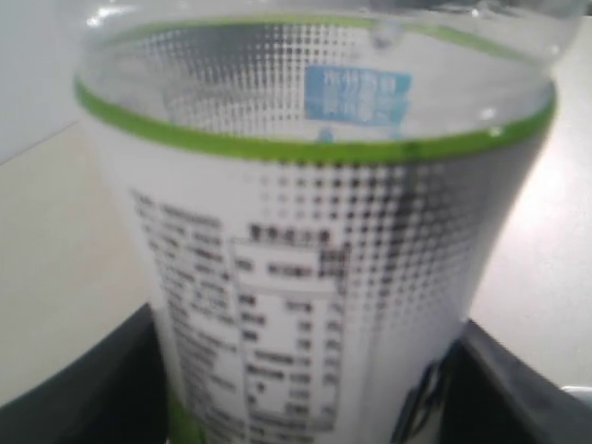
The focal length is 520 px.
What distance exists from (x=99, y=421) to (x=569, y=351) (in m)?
0.171

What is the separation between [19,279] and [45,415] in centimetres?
20.6

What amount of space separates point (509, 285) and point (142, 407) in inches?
6.76

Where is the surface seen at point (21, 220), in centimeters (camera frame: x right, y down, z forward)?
(-15.5, -0.1, 29.7)

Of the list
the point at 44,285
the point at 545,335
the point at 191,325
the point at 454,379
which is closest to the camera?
the point at 191,325

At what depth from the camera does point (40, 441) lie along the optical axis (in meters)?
0.065

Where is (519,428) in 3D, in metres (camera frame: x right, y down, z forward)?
(0.031, 0.028, 0.072)

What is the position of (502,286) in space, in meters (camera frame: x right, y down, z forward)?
(0.087, 0.027, 0.219)

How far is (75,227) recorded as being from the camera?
0.287m

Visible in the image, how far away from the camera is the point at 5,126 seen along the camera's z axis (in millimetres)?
364

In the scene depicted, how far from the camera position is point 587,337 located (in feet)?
0.635

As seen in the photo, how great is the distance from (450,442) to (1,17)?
14.61 inches

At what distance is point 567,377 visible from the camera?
180mm

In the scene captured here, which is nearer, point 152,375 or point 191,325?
point 191,325

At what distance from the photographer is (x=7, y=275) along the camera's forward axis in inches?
10.12

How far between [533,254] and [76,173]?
275 millimetres

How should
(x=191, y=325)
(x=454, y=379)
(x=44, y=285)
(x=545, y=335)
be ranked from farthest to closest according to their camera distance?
1. (x=44, y=285)
2. (x=545, y=335)
3. (x=454, y=379)
4. (x=191, y=325)

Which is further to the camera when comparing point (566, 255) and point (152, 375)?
point (566, 255)

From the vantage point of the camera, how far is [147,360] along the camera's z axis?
95 millimetres

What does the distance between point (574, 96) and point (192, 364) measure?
39.1 cm

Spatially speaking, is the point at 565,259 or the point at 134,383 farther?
the point at 565,259

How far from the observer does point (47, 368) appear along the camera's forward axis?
20.6 cm

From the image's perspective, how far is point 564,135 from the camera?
329 millimetres
